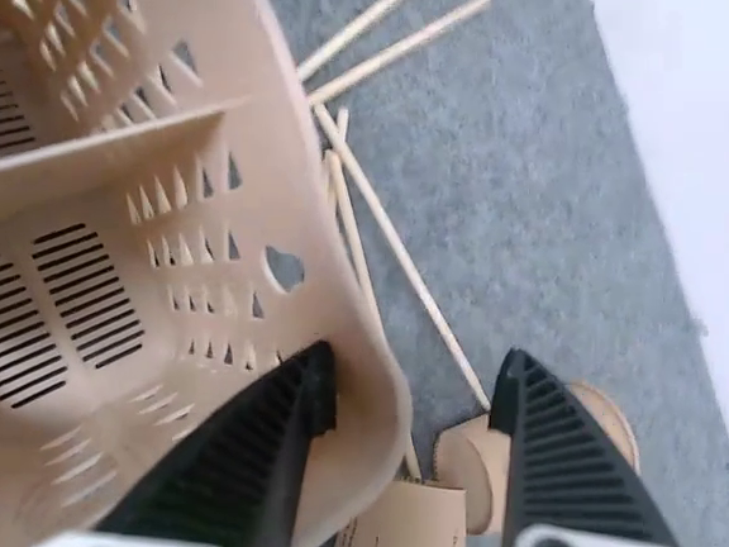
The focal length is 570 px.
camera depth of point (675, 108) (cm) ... 40.8
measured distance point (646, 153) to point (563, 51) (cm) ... 10.2
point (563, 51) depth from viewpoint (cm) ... 42.9
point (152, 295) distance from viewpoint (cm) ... 23.1
